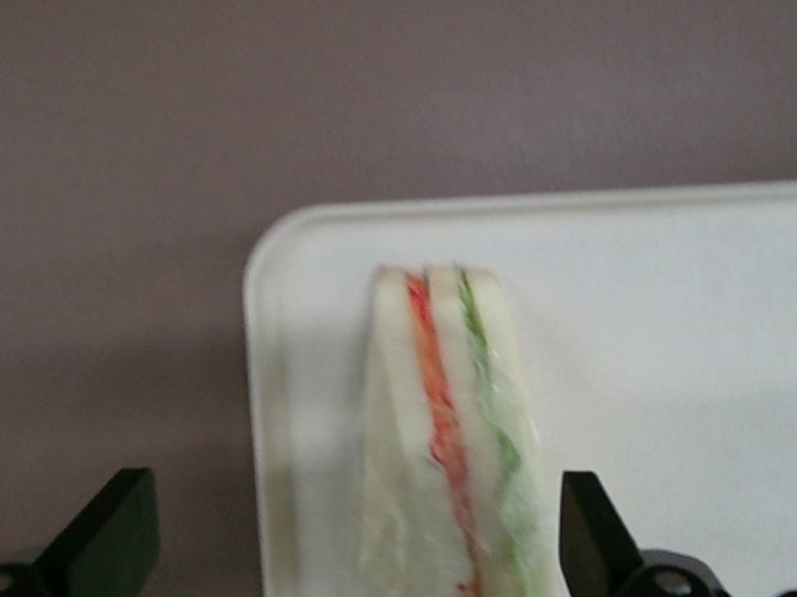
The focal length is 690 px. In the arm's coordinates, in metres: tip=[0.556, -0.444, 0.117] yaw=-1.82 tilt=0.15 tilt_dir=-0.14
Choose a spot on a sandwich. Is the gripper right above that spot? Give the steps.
Sandwich: at (446, 484)
Where the gripper would land: (378, 426)
Error right in the image ~ 0.021 m
Error up in the image ~ -0.012 m
Image right, in the arm's axes = (cos(yaw), sin(yaw)) = (cos(-1.82), sin(-1.82)) = (-0.247, -0.969)
Image up, in the arm's axes = (-sin(yaw), cos(yaw)) = (0.969, -0.247)
Move = error right * image right + error up * image up = 0.021 * (-0.247, -0.969) + (-0.012) * (0.969, -0.247) = (-0.017, -0.017) m
New position = tip + move = (0.556, -0.444) + (-0.017, -0.017) = (0.539, -0.461) m
Distance to move = sqrt((-0.017)**2 + (-0.017)**2) = 0.024 m
Lined up (within 0.02 m)? 0.024 >= 0.02, so no
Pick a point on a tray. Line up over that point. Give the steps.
Tray: at (764, 361)
Where the gripper would land: (378, 426)
Error right in the image ~ 0.154 m
Error up in the image ~ 0.008 m
Image right, in the arm's axes = (cos(yaw), sin(yaw)) = (cos(-1.82), sin(-1.82)) = (-0.247, -0.969)
Image up, in the arm's axes = (-sin(yaw), cos(yaw)) = (0.969, -0.247)
Move = error right * image right + error up * image up = 0.154 * (-0.247, -0.969) + 0.008 * (0.969, -0.247) = (-0.030, -0.151) m
New position = tip + move = (0.556, -0.444) + (-0.030, -0.151) = (0.526, -0.595) m
Distance to move = sqrt((-0.030)**2 + (-0.151)**2) = 0.154 m
Lined up already (within 0.02 m)? 0.154 >= 0.02, so no
